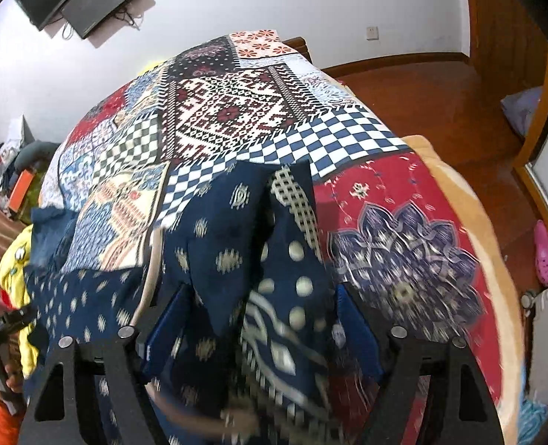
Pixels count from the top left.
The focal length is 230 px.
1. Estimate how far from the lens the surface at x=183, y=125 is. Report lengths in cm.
30.7 cm from the camera.
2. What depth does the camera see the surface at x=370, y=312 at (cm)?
About 8.0 cm.
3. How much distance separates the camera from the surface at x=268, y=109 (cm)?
Looks like 28.8 cm.
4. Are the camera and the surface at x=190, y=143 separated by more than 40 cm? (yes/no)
no
